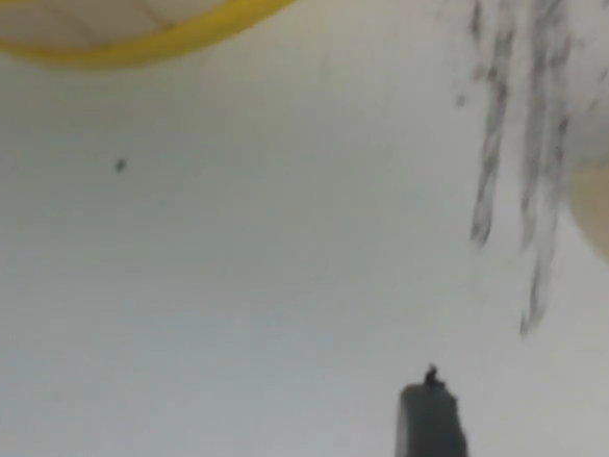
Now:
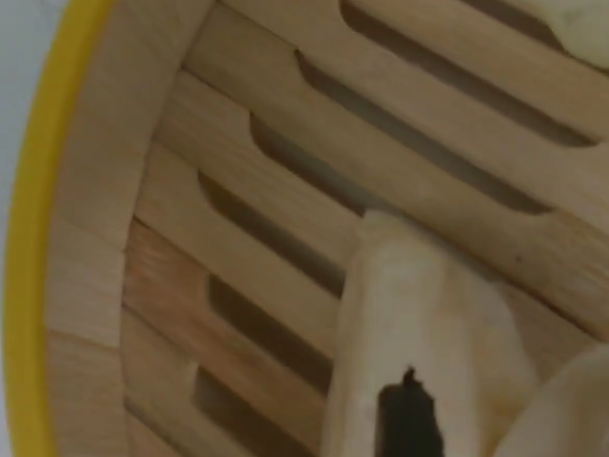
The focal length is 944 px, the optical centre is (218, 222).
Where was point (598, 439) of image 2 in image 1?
out of view
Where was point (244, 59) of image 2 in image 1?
out of view
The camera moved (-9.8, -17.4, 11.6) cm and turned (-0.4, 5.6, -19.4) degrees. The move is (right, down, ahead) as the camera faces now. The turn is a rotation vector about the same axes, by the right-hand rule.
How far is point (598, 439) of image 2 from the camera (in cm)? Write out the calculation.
Match in image 1: out of view, so can't triangulate
Estimated depth ≈ 14.4 cm
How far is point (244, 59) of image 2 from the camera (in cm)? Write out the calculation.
Match in image 1: out of view, so can't triangulate
Estimated depth ≈ 17.8 cm
